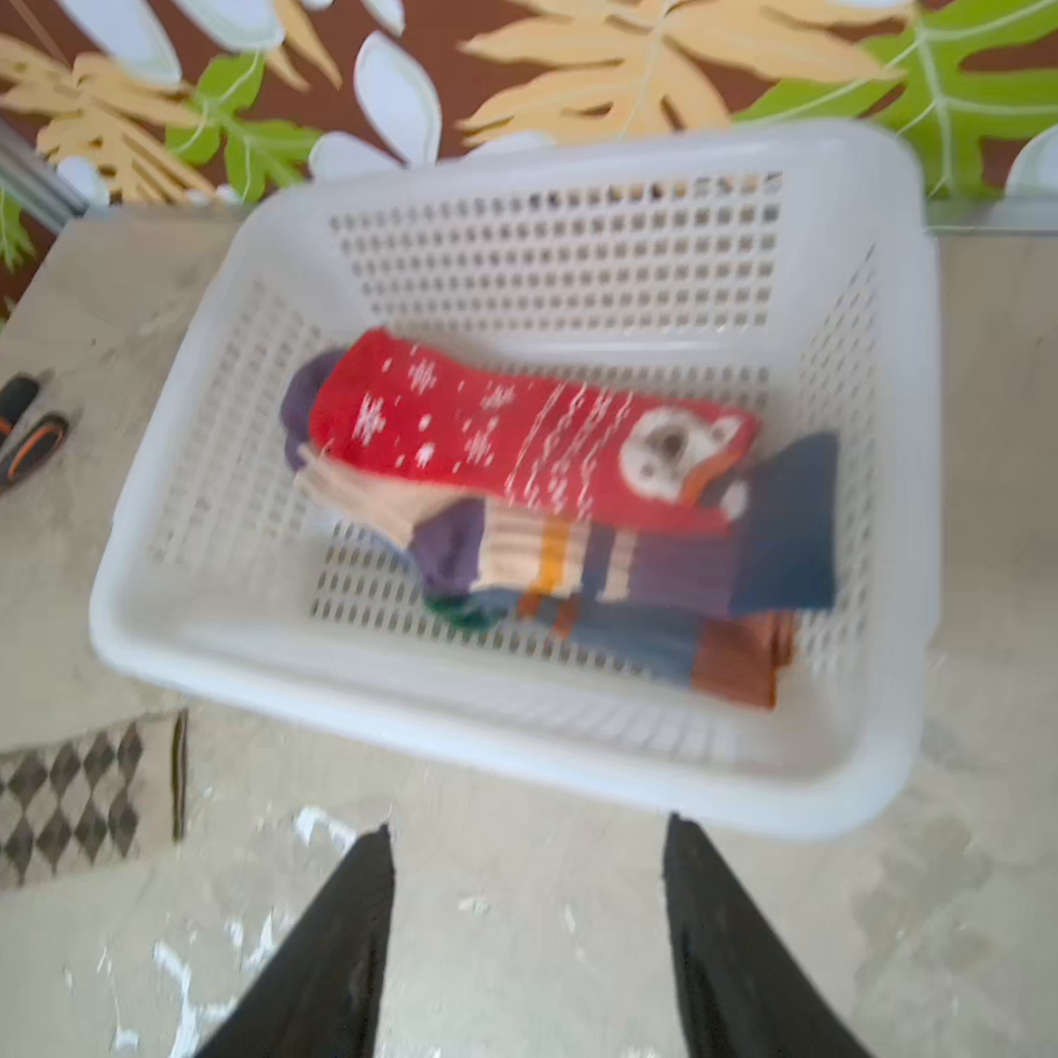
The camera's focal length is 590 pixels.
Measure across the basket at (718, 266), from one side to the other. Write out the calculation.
True size ~ 26.8 cm
Edge pixels: (482, 768), (627, 145)
Size in the image = sqrt((627 - 482)**2 + (768 - 145)**2) = 640 px
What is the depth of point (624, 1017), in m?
0.257
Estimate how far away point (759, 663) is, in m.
0.259
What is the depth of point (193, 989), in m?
0.317
